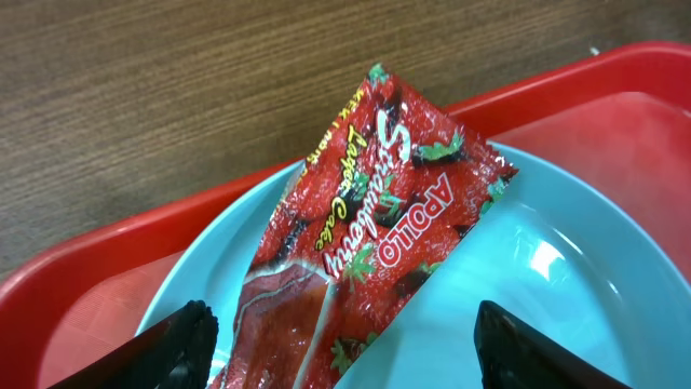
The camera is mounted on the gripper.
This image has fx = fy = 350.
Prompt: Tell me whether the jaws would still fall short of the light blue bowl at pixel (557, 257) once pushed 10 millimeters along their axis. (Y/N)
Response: Y

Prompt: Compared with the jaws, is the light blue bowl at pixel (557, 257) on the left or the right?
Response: Right

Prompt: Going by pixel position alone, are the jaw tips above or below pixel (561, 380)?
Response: Above

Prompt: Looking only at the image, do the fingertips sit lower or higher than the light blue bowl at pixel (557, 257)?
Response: Lower

